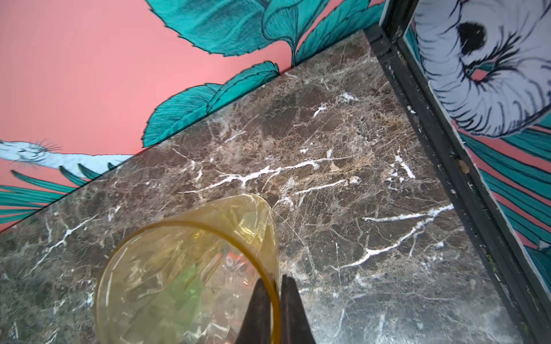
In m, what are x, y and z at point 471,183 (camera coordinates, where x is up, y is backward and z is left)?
(-0.008, -0.305, -0.313)

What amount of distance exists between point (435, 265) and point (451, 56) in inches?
10.88

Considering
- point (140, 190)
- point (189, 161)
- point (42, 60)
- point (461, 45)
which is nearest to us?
point (42, 60)

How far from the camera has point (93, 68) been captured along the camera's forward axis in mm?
258

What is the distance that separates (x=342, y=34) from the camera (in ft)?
1.127

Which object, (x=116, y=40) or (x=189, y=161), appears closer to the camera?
(x=116, y=40)

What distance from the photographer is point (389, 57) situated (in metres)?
0.319

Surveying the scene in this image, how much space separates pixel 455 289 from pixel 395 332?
0.316ft

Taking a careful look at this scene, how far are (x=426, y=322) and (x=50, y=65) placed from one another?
22.59 inches

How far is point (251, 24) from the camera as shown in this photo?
27.5 cm

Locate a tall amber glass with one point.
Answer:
(185, 268)

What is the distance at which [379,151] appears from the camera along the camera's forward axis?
0.980 ft

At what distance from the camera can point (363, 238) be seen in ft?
0.960

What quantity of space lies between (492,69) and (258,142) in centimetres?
32.0

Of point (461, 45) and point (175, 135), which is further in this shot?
point (175, 135)

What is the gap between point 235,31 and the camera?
10.90 inches

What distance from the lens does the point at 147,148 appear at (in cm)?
44.8

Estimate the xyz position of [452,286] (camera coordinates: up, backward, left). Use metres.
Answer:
(-0.135, -0.257, -0.238)
